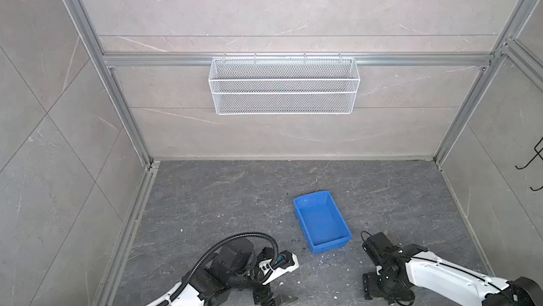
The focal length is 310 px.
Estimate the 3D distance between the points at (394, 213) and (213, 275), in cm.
70.2
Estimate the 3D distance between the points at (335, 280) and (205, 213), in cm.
48.8
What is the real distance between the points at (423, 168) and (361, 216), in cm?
36.7
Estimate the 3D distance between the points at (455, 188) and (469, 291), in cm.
80.9
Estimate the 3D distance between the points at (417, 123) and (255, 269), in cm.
84.5
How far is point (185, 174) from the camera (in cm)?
118.9
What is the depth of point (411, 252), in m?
0.651
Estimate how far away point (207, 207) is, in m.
1.089
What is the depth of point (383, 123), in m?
1.144
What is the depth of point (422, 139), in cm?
121.1
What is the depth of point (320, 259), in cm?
96.1
